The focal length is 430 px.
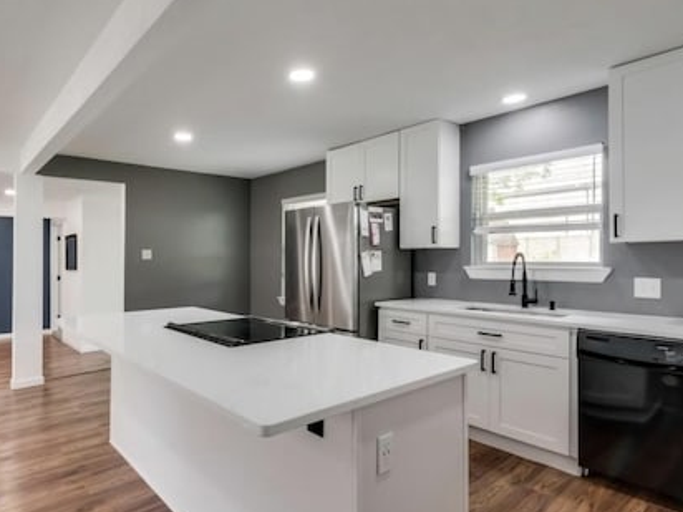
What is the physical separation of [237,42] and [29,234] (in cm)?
322

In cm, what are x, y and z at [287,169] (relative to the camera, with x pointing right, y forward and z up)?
(-72, 543, 108)

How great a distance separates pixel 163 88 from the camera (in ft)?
8.92

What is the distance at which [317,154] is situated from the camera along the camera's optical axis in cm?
475

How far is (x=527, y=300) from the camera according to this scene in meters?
3.44

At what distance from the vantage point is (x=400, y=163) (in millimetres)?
3905

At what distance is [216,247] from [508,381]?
12.7 feet

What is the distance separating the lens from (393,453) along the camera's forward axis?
1.38 m

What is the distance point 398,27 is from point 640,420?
236cm

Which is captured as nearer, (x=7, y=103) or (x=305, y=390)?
(x=305, y=390)

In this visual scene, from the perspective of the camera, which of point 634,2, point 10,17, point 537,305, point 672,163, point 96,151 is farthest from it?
point 96,151

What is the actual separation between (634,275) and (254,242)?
4.15 metres

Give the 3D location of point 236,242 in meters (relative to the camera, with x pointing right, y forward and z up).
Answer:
(-1.48, 5.80, 0.18)

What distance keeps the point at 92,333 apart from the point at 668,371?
286 cm

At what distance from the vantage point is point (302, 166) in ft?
17.2

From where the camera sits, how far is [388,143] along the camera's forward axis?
13.1 feet

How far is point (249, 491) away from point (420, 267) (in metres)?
2.85

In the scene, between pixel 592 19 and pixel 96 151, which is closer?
pixel 592 19

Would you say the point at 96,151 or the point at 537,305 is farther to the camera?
the point at 96,151

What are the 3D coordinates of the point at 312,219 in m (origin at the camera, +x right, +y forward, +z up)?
(-0.29, 3.93, 0.33)

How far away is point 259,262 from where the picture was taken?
581 centimetres

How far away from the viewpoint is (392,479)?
1373mm

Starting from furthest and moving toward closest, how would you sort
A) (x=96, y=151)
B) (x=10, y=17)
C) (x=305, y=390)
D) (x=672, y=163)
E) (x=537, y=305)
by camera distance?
(x=96, y=151) → (x=537, y=305) → (x=672, y=163) → (x=10, y=17) → (x=305, y=390)
